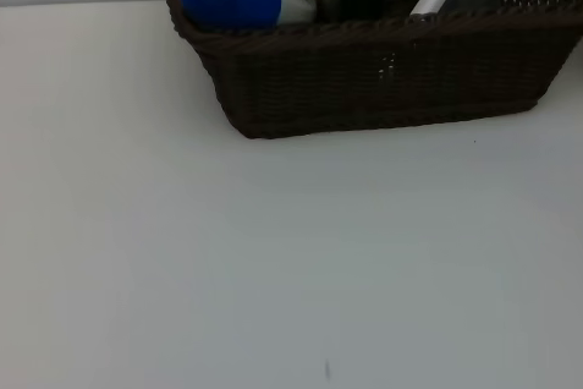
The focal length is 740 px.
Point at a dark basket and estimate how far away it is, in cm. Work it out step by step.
Pixel: (389, 75)
Edge pixels: (199, 58), (567, 58)
Size in pixels = 567 - 199 = 368 px
True size ~ 25.2 cm
Depth = focal length * true size / size in pixels = 740 * 25.2 / 368 = 50.7 cm
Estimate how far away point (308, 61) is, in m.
0.473
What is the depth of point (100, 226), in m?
0.477
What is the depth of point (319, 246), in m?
0.477
